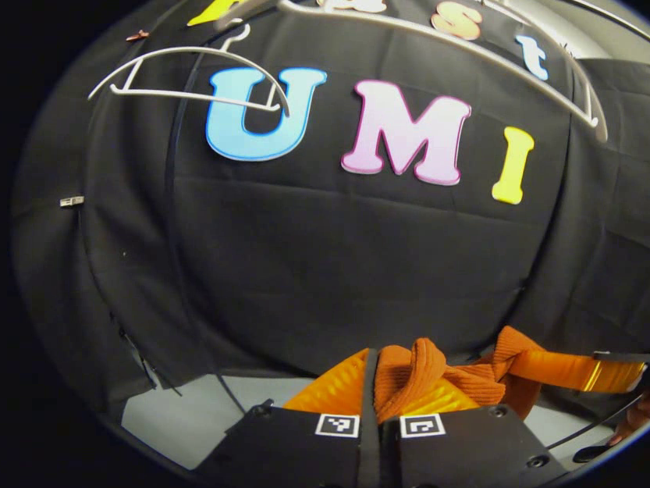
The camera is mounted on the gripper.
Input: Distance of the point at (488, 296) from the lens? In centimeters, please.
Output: About 80.2 centimeters
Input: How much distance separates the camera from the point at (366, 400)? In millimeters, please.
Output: About 84 millimeters
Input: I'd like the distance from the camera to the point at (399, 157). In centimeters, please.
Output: About 59.1 centimeters
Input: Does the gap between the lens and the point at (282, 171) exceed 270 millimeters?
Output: Yes
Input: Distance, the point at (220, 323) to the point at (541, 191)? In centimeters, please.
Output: About 129.2 centimeters
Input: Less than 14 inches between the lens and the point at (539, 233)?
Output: No
